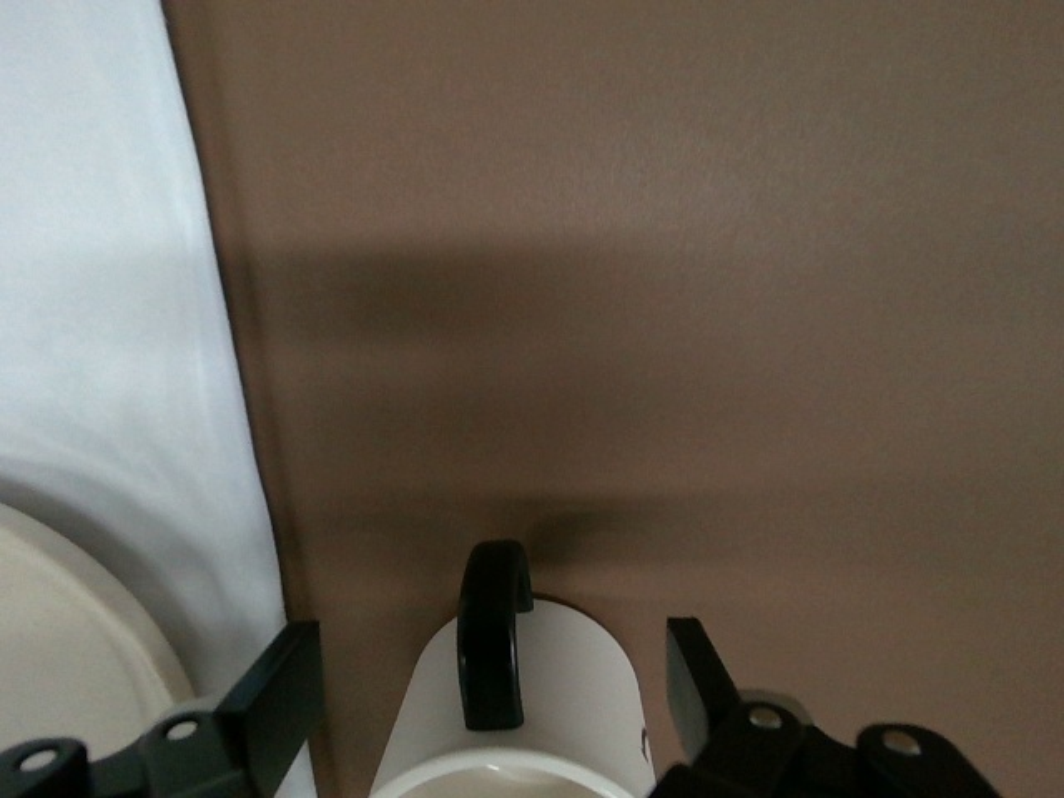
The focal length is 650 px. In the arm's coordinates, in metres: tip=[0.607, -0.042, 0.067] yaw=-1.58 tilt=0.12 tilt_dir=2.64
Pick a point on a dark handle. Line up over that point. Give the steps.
Dark handle: pixel (492, 632)
Spot straight below the gripper: (498, 613)
Offset right in the picture ~ -0.001 m
Offset up in the picture ~ -0.003 m
Picture right, in the arm's axes = (cos(yaw), sin(yaw)) = (cos(-1.58), sin(-1.58)) = (-0.009, -1.000)
Picture up, in the arm's axes = (-sin(yaw), cos(yaw)) = (1.000, -0.009)
Move = offset right * picture right + offset up * picture up = -0.001 * (-0.009, -1.000) + (-0.003) * (1.000, -0.009) = (-0.003, 0.001) m
Target = tip + move = (0.607, -0.042) + (-0.003, 0.001) = (0.604, -0.041) m
Length of the move = sqrt((-0.003)**2 + 0.001**2) = 0.003 m
Lined up already (within 0.02 m)? 0.003 < 0.02, so yes
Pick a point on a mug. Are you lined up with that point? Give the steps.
Mug: pixel (557, 697)
Spot straight below the gripper: (498, 613)
Offset right in the picture ~ 0.016 m
Offset up in the picture ~ -0.035 m
Picture right, in the arm's axes = (cos(yaw), sin(yaw)) = (cos(-1.58), sin(-1.58)) = (-0.009, -1.000)
Picture up, in the arm's axes = (-sin(yaw), cos(yaw)) = (1.000, -0.009)
Move = offset right * picture right + offset up * picture up = 0.016 * (-0.009, -1.000) + (-0.035) * (1.000, -0.009) = (-0.035, -0.016) m
Target = tip + move = (0.607, -0.042) + (-0.035, -0.016) = (0.572, -0.058) m
Length of the move = sqrt((-0.035)**2 + (-0.016)**2) = 0.038 m
Lined up (within 0.02 m)? 0.038 >= 0.02, so no
